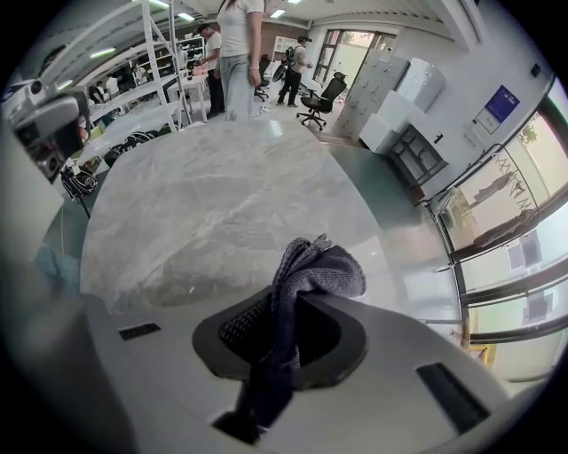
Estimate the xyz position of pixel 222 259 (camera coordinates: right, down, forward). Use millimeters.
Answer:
(-91, 53, 184)

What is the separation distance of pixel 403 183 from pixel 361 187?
102.7 cm

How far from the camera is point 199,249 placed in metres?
0.18

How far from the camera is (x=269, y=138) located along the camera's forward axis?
325 mm

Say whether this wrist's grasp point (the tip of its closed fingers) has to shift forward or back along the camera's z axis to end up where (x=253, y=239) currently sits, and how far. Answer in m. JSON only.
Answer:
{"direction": "forward", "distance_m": 0.098}

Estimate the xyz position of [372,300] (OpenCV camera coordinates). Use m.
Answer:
(0.155, 0.136, 0.193)

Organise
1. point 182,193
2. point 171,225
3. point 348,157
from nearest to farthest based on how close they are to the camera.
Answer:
1. point 171,225
2. point 182,193
3. point 348,157

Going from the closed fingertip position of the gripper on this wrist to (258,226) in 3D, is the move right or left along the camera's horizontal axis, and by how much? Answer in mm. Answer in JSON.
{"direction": "left", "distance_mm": 35}

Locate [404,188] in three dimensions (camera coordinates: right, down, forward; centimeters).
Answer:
(181.5, -52.6, 160.5)

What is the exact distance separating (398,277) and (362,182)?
5.098 feet

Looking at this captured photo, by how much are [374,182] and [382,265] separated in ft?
5.67

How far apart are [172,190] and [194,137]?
184 millimetres

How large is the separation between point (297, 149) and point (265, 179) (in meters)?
0.14

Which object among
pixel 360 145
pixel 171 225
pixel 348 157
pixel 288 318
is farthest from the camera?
pixel 360 145

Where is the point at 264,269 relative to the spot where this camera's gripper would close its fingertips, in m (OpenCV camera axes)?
(-0.023, 0.014, 0.082)

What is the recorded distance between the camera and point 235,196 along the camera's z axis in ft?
0.76

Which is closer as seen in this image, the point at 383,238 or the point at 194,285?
the point at 194,285

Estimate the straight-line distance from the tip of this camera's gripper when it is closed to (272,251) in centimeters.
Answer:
9.7

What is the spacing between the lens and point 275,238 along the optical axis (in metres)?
0.21

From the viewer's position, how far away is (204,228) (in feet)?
0.65

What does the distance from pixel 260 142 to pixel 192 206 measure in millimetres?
230

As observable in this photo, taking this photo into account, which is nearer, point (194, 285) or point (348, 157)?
point (194, 285)

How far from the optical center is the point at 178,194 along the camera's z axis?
21.4 cm

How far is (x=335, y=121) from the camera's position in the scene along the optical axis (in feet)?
8.18

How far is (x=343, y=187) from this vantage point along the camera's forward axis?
0.29 m

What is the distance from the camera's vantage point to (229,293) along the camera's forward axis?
16.6 centimetres
